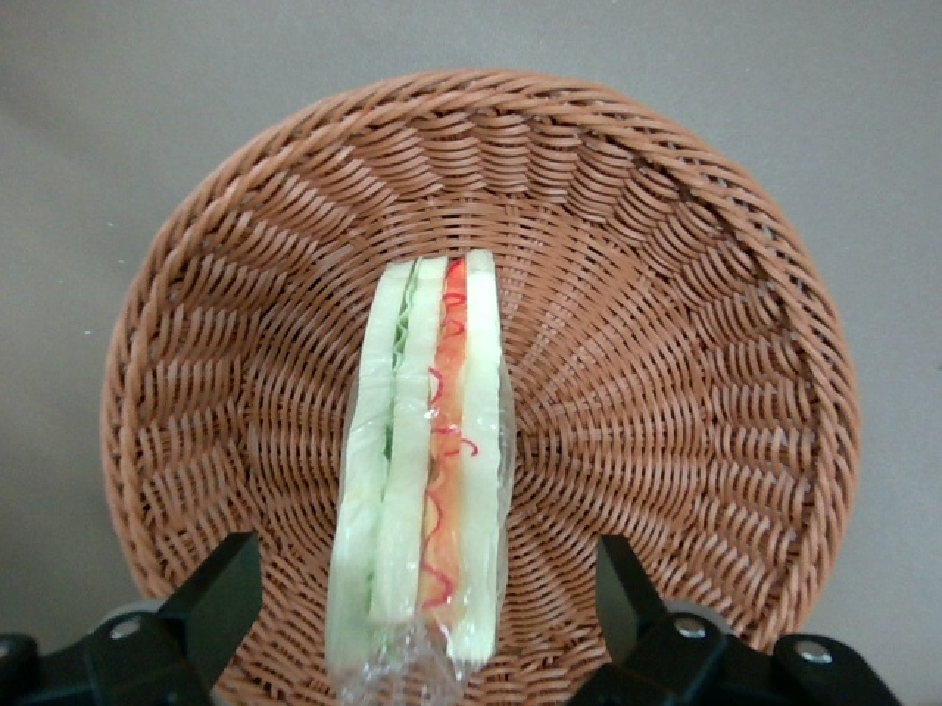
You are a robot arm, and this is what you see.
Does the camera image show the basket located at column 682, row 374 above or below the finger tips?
Above
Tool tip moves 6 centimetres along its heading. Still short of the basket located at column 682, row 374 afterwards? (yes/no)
Yes
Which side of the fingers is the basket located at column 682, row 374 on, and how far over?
4.2 inches right
